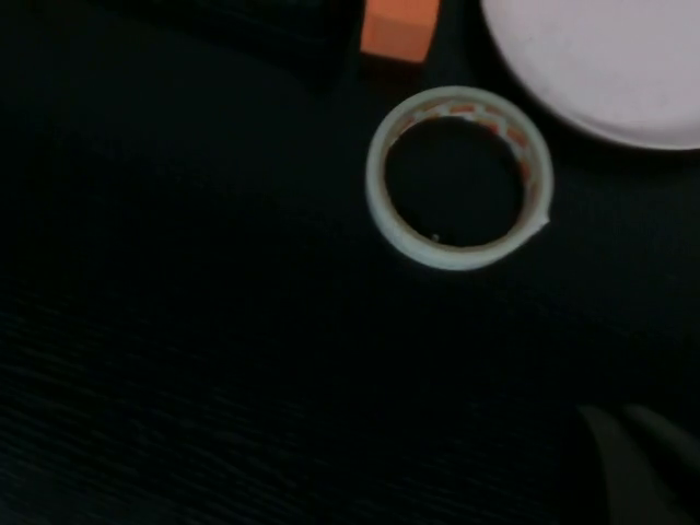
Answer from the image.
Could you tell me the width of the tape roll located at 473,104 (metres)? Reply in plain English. To fit around the tape roll located at 473,104, the fingers should spread 0.096 m.
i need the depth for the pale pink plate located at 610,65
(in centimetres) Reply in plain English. From where the picture was taken, the pale pink plate located at 610,65 is about 38.2 cm away.
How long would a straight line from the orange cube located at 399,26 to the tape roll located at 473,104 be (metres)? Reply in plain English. The direct distance between the orange cube located at 399,26 and the tape roll located at 473,104 works out to 0.056 m.
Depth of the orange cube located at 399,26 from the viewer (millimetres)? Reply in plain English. The distance between the lens and the orange cube located at 399,26 is 342 mm.
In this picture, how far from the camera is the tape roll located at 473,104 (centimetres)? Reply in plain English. The tape roll located at 473,104 sits 35.5 cm from the camera.
